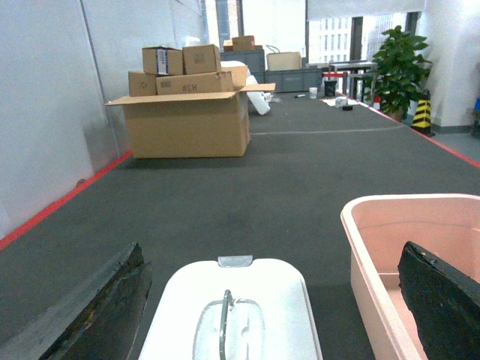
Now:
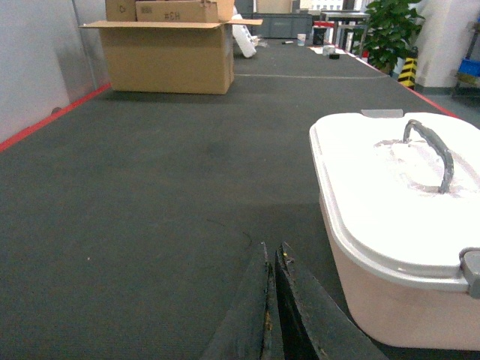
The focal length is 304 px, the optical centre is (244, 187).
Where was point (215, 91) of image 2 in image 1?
[233, 154]
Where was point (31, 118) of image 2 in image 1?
[57, 193]
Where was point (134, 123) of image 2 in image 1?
[154, 193]
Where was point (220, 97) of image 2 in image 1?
[238, 159]
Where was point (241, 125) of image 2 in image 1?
[261, 190]
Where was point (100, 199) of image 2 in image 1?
hidden
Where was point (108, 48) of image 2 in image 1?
[130, 121]
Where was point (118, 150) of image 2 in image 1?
[138, 225]
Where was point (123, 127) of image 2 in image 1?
[144, 199]
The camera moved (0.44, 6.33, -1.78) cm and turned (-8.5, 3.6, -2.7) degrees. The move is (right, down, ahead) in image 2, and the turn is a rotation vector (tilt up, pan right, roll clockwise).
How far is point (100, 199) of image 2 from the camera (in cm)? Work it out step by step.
Match in image 1: hidden, so can't triangulate
Estimated depth ≈ 56.8 cm
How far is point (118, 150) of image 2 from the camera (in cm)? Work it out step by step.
Match in image 1: (138, 225)
Lens distortion: small
With the camera's turn undone = (138, 225) rotated by (8.5, -3.6, 2.7) degrees = (116, 175)
Parallax in y = 175 − 150 = 25 px
Pixels from centre = 175 − 187 = -12 px
Depth = (focal length × move down − pixels from centre × move ahead) ÷ parallax = (304 × 6.33 − (-12) × (-1.78)) ÷ 25 = (1924.32 − 21.36) ÷ 25 = 1902.96 ÷ 25 = 76.1 cm
